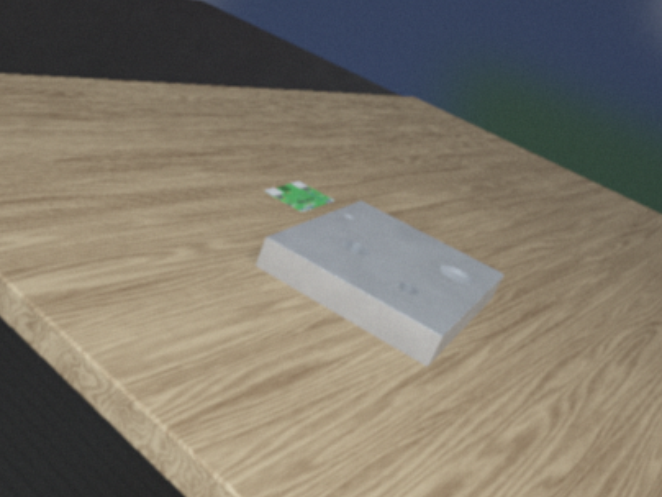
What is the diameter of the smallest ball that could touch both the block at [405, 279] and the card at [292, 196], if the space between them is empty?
4 cm.
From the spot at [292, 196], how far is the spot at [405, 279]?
23 cm.
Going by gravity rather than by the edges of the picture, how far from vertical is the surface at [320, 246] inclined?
90°.
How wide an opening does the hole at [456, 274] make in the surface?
3 cm.
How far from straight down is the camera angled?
69°.
